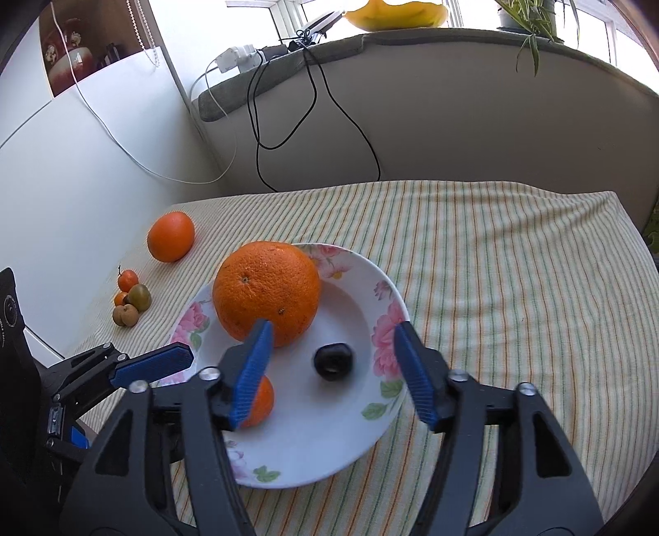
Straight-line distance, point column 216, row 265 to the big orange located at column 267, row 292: 16cm.
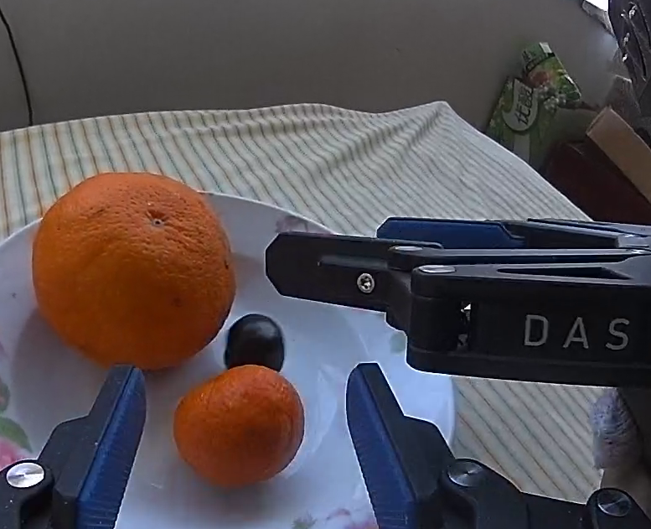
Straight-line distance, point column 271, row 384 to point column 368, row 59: 60cm.
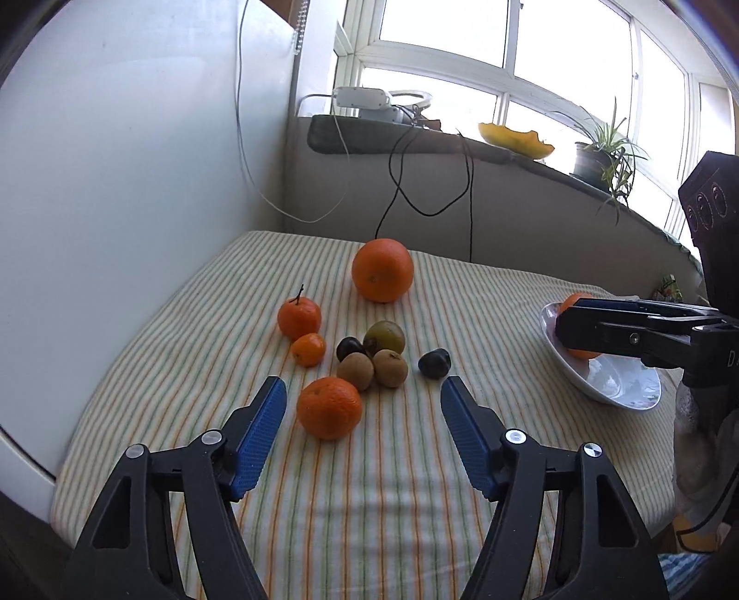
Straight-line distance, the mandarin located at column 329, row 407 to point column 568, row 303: 26cm.
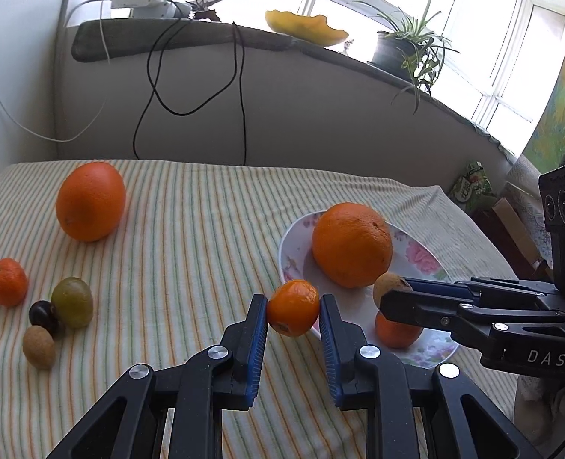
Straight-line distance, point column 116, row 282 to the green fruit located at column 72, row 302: 5cm.
